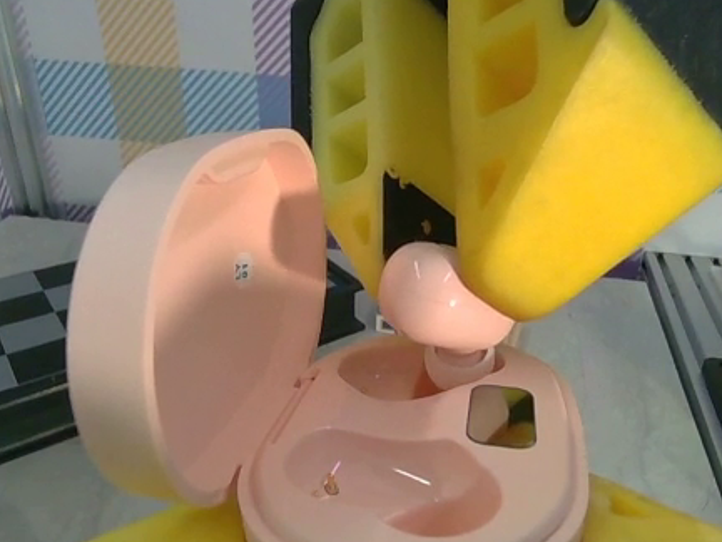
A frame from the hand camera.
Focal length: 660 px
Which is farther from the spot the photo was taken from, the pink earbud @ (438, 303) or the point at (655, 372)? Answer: The point at (655, 372).
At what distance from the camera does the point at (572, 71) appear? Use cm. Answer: Approx. 7.3 centimetres.
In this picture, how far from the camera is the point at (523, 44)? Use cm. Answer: Approx. 8.2 centimetres.
